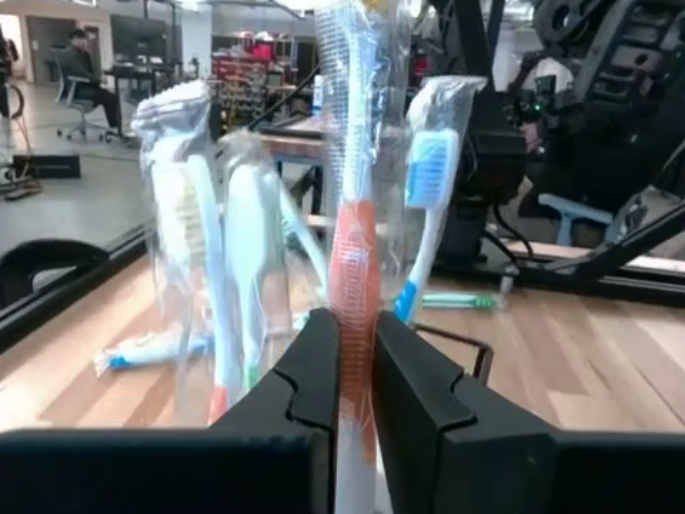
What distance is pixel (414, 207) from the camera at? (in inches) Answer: 7.3 inches.
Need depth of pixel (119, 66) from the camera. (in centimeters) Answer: 426.7 centimeters.
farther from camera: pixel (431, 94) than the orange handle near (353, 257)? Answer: Yes.
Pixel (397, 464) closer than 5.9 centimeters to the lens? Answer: No.
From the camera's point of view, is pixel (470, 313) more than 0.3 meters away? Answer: Yes.
